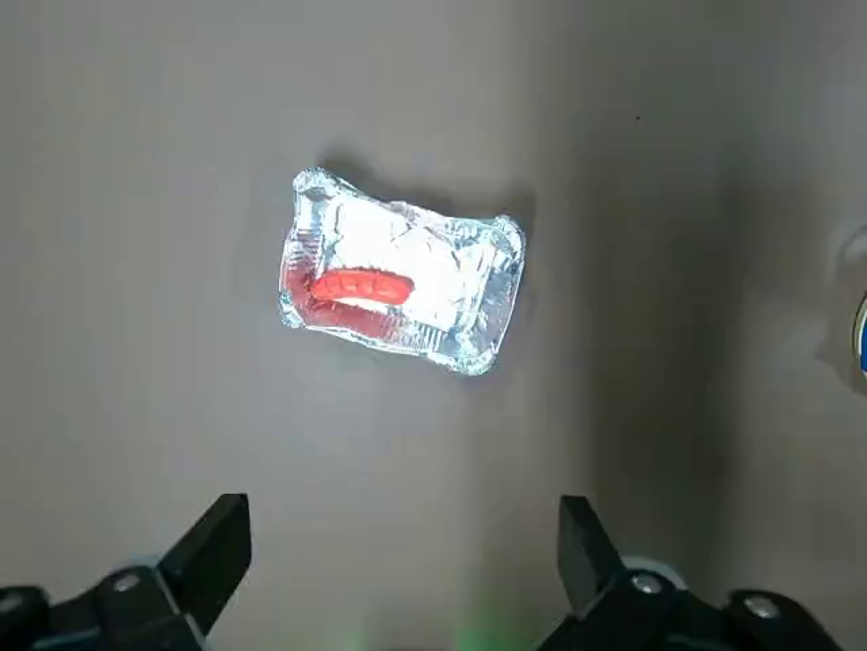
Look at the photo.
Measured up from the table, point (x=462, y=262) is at 2.3 cm.
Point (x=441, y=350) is 3.6 cm above the table.
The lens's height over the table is 54.0 cm.
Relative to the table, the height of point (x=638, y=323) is 0.0 cm.
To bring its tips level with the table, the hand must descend 40.3 cm.
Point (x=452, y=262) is 1.9 cm above the table.
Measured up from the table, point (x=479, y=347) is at 4.0 cm.
